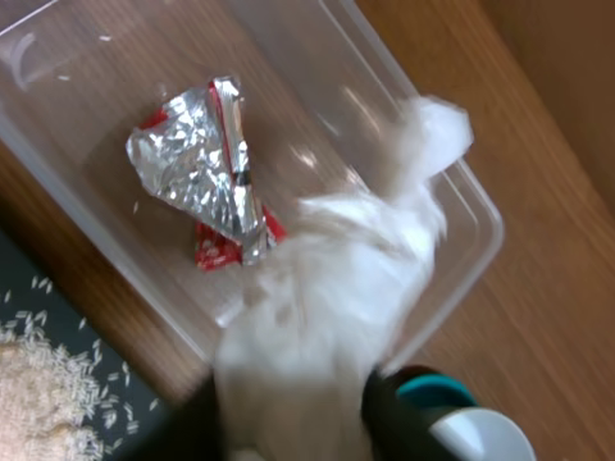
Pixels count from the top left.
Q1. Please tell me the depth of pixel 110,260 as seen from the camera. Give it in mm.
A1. Estimated at 276 millimeters.

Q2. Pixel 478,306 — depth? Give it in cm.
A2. Roughly 36.9 centimeters.

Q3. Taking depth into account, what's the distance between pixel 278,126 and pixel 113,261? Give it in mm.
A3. Roughly 155 millimeters.

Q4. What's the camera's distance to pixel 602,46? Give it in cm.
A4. Looks like 33.5 centimeters.

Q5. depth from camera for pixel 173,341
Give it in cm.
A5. Pixel 173,341 sits about 28.8 centimeters away.

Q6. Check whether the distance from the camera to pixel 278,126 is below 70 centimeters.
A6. Yes

